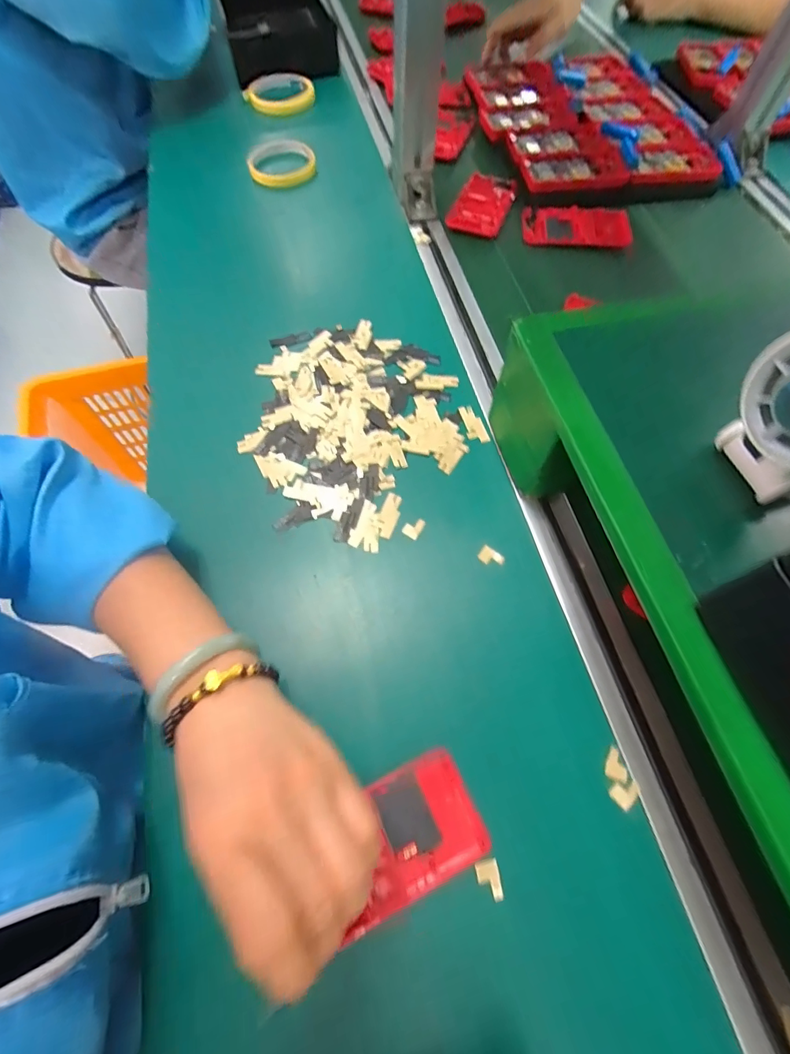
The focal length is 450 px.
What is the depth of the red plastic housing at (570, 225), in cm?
52.9
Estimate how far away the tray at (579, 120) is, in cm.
60.8
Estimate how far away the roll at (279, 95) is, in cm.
67.7
